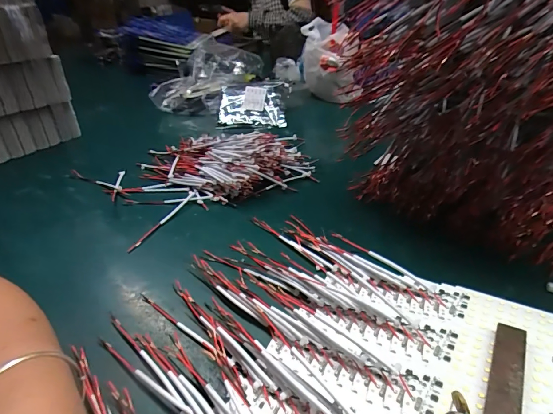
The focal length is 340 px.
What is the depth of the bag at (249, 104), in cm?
81.4
